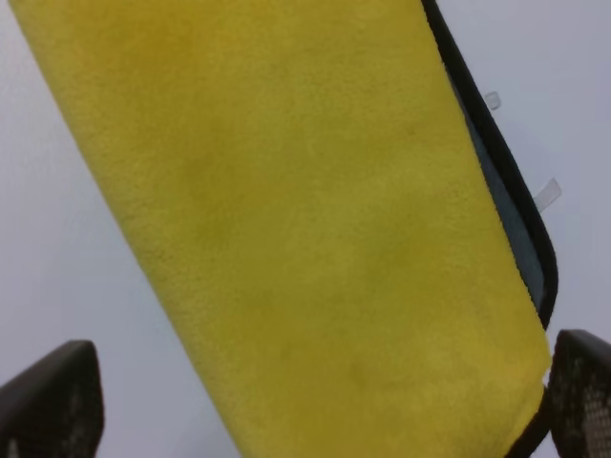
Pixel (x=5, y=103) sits 21.5 cm from the camera.
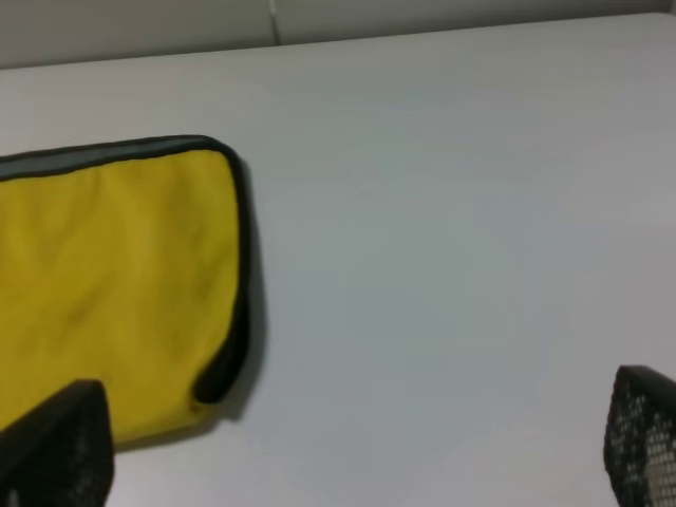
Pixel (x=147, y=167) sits 53.3 cm from the camera.
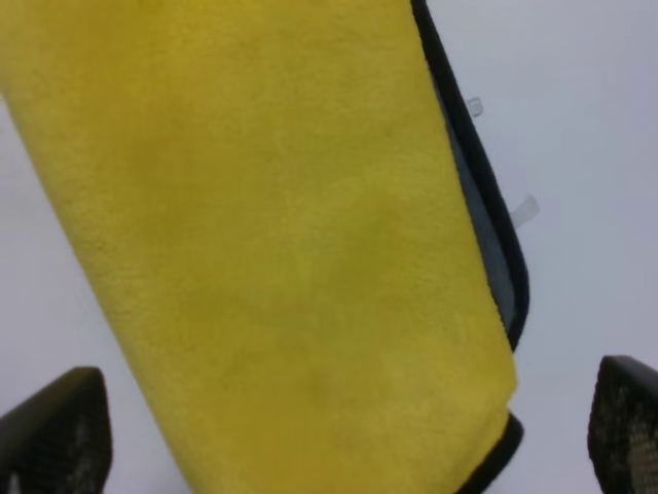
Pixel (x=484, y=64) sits 25.1 cm from the camera.
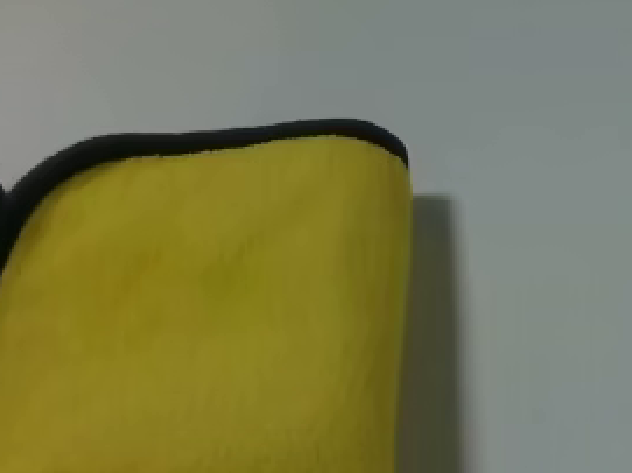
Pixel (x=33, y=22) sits 57.3 cm from the camera.
